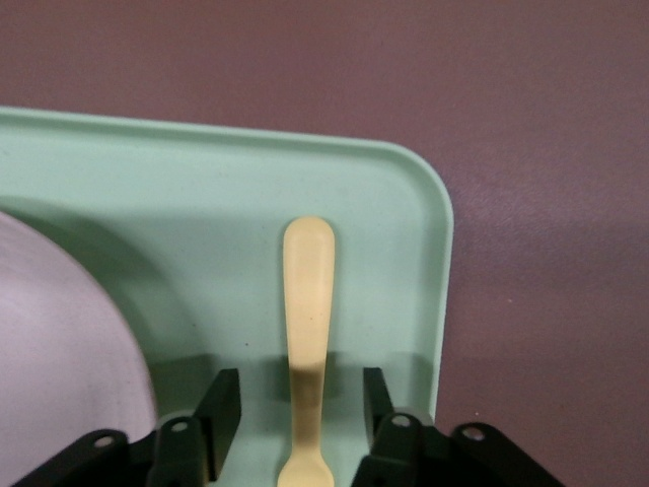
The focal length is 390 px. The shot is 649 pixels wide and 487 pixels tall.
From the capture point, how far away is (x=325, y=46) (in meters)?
0.17

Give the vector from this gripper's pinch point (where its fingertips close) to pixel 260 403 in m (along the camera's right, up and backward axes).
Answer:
(-0.019, -0.011, -0.011)

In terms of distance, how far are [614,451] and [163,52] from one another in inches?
10.98

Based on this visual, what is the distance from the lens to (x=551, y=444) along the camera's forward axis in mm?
185

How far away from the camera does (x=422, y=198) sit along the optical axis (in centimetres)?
17.3

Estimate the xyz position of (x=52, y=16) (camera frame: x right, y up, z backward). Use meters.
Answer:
(-0.119, 0.099, -0.169)

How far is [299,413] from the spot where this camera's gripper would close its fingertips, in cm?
1.2

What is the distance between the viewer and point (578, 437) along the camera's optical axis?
185 mm

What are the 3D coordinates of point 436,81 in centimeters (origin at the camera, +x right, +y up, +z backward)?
(5.0, 7.4, -17.7)

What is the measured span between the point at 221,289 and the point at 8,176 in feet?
0.34

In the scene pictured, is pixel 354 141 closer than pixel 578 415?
Yes

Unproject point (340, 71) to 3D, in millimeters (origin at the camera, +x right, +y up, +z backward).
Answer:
(6, 77, -174)

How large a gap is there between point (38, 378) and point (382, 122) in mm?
189

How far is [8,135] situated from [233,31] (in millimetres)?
106

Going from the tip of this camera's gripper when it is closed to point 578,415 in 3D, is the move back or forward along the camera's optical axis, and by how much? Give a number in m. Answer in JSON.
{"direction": "forward", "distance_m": 0.021}

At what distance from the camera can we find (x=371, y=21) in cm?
17.4

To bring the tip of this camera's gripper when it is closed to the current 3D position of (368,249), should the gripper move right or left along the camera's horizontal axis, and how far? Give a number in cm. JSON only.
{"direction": "right", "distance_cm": 2.9}

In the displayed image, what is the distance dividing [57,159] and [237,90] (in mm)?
83

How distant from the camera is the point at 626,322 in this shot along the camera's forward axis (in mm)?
185

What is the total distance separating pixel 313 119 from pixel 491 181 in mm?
86

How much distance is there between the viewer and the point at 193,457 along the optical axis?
9.6 centimetres

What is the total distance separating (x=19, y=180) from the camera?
0.17 meters

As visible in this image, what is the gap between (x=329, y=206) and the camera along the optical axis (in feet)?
0.57
